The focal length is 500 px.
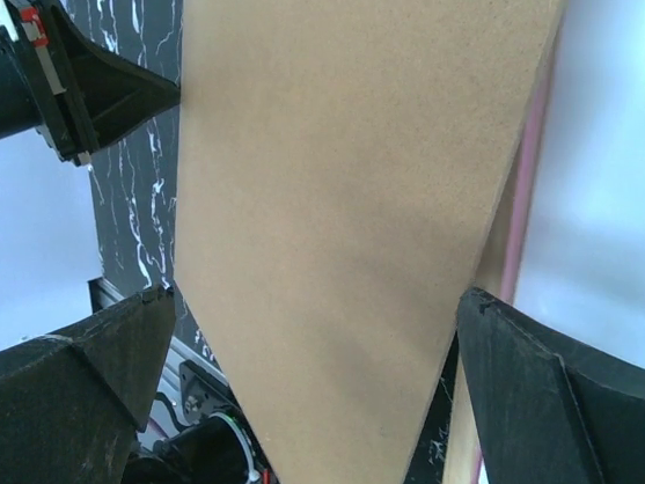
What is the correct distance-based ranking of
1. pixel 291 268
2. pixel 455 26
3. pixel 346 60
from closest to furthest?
pixel 455 26
pixel 346 60
pixel 291 268

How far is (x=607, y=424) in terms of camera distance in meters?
0.07

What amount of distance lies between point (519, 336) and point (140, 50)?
1.322ft

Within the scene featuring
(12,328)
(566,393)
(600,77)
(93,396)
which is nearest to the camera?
(566,393)

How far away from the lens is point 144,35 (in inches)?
15.82

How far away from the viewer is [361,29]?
0.620 feet

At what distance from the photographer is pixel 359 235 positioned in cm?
20.9

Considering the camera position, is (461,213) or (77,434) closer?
(77,434)

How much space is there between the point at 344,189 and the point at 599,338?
0.12 metres

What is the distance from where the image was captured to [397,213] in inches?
7.37

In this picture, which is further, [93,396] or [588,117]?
[588,117]

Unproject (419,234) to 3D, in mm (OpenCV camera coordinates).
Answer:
(35, -3, 179)

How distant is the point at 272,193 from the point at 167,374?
13.25 inches

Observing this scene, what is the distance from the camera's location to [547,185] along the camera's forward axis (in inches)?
7.72

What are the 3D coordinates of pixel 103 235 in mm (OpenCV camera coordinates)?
(-245, -7, 568)

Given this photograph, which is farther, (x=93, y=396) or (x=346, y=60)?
(x=346, y=60)

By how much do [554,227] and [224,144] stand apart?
0.657 feet

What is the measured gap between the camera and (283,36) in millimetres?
238

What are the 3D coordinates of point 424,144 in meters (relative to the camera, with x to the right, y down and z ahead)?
(0.035, -0.034, 0.171)

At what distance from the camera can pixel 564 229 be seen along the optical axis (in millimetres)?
195

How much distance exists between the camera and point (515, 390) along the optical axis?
101 millimetres

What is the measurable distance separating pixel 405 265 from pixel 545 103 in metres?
0.08

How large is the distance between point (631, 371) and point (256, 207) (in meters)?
0.23
